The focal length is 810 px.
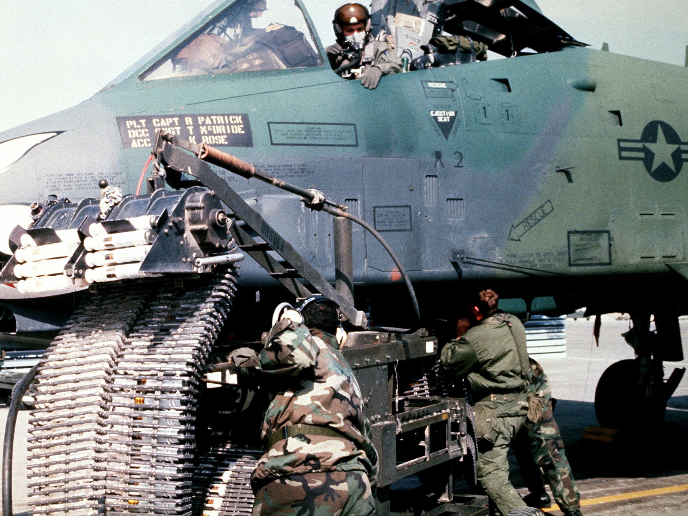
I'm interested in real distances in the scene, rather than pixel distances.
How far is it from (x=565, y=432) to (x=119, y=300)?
784cm

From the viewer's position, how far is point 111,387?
13.7 feet

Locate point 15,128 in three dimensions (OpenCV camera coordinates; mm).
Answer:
(-2349, -925, 5720)

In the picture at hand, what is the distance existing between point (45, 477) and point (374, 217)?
124 inches

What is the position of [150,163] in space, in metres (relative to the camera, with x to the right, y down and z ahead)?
(-1.39, -0.68, 5.74)

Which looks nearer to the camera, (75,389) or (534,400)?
(75,389)

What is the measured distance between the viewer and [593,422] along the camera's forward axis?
11.6m

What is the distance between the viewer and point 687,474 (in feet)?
27.2

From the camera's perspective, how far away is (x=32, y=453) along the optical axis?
416 centimetres

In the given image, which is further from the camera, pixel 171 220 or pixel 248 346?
pixel 248 346

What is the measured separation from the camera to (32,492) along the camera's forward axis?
4.12 metres

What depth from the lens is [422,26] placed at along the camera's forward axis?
7.67 metres

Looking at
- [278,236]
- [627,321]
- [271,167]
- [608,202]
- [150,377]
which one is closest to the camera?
[150,377]

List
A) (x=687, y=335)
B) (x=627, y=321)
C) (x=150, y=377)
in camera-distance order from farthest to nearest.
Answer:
(x=627, y=321) > (x=687, y=335) > (x=150, y=377)

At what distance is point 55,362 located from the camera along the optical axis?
433 cm

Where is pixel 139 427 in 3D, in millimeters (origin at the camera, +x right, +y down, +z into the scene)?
(-1047, 867, 4101)

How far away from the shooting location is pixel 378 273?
245 inches

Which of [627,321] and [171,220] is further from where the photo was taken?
[627,321]

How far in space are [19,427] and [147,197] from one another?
9048 mm

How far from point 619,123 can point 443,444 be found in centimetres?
354

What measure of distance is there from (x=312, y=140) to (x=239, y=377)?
2.27 meters

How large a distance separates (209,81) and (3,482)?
10.9 feet

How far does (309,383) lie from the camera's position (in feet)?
13.1
